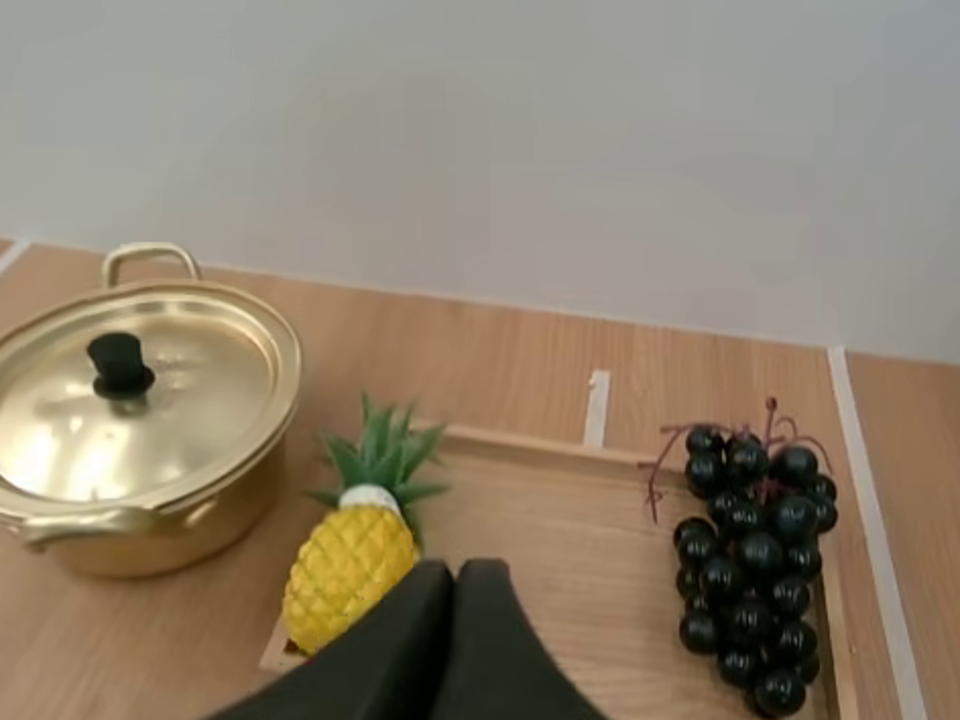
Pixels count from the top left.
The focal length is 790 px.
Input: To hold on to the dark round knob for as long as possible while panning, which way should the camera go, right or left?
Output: Left
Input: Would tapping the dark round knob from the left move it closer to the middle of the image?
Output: Yes
